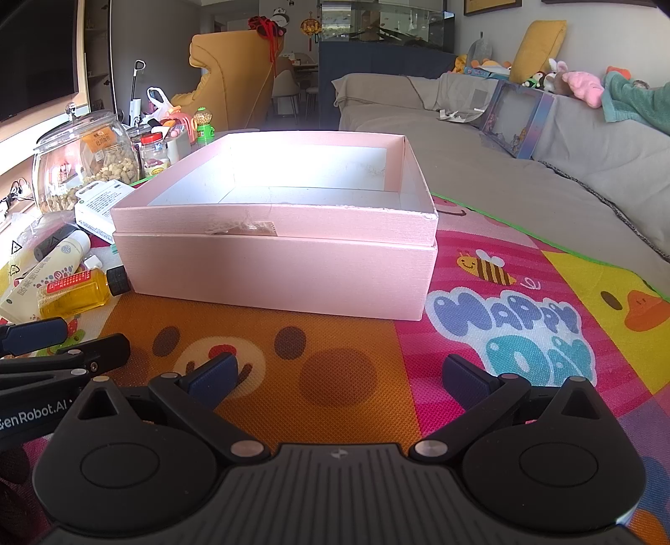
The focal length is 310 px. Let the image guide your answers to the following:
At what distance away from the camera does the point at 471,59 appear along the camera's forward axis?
1.38 metres

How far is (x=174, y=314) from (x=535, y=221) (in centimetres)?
51.9

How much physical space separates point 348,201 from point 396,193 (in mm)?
57

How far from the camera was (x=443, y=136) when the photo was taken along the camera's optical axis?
96.8 cm

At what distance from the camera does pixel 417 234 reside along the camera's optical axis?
5.73 inches

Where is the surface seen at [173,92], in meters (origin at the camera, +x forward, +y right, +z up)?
(3.004, -2.102, 2.408)

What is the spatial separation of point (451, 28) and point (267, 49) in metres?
1.35

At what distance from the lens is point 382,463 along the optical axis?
0.170 feet

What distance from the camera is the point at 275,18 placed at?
12.648 feet

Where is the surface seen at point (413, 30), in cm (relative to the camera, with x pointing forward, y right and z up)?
(175.5, 56.8, 191.8)

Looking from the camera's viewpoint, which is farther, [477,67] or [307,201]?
[477,67]

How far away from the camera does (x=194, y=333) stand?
0.17 metres

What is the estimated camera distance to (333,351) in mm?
162

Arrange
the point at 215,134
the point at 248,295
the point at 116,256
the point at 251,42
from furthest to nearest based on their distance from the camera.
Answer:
the point at 251,42 > the point at 215,134 > the point at 116,256 > the point at 248,295

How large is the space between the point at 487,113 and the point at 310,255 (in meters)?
1.37

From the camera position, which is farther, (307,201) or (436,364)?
(307,201)

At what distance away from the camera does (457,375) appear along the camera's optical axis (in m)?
0.11

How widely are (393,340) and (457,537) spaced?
13.6 cm

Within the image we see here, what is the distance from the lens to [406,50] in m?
1.68

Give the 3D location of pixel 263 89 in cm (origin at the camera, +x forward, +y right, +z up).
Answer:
(176.2, -50.8, 128.5)

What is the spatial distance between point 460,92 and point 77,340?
72.73 inches

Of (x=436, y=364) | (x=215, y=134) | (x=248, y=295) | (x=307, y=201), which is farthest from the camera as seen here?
(x=215, y=134)

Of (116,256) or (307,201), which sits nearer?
(116,256)
